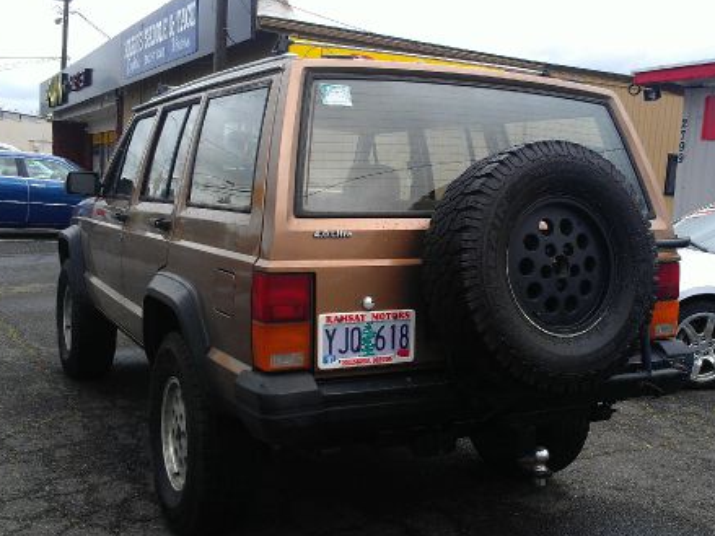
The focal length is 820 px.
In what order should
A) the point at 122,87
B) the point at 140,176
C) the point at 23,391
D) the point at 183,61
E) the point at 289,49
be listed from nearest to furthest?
the point at 289,49, the point at 140,176, the point at 23,391, the point at 183,61, the point at 122,87

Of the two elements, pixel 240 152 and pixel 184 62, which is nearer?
pixel 240 152

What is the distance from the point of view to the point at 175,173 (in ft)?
12.4

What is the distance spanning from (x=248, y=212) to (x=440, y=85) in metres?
0.91

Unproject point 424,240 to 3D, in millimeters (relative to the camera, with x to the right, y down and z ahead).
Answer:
(225, -93, 2763)

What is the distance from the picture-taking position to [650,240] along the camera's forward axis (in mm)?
2809

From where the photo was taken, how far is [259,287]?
8.66 ft

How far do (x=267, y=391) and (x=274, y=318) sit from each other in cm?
23

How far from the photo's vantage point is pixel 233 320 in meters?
2.80

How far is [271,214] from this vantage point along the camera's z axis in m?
2.71

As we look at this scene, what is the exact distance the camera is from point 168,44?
1655 centimetres

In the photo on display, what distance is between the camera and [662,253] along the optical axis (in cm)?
327

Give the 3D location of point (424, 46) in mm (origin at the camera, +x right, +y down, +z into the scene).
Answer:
(1112, -3677, 13647)

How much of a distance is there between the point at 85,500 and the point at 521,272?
220 centimetres

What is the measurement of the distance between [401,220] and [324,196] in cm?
28

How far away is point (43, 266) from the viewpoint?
11556 mm

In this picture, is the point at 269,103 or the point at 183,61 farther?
the point at 183,61

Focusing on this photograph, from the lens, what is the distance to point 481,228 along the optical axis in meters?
2.54

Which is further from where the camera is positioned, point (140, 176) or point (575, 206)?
point (140, 176)

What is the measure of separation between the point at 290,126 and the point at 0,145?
1507 cm

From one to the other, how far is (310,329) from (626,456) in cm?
240

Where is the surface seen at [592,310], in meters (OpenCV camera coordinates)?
(0.79, 0.14, 2.74)

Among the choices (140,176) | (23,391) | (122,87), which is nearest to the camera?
(140,176)
